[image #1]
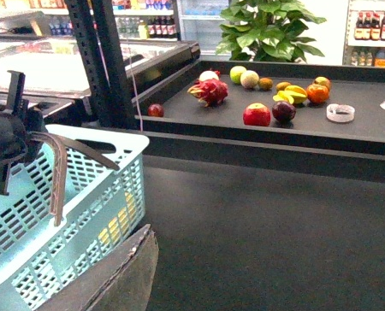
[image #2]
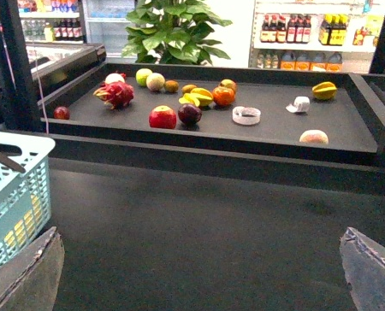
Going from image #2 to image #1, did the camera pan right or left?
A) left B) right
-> A)
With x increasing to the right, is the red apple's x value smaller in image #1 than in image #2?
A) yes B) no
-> B)
